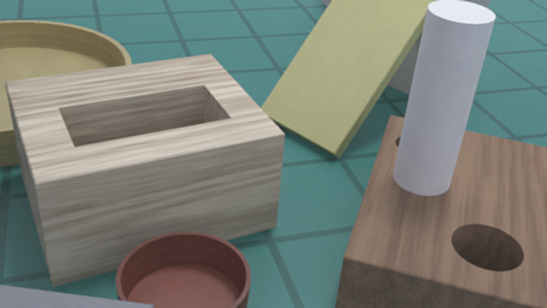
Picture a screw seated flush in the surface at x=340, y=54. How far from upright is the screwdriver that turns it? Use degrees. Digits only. 45
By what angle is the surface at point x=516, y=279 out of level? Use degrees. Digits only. 0
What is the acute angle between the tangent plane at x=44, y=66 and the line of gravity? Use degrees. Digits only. 90
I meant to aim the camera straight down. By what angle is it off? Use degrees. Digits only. 57
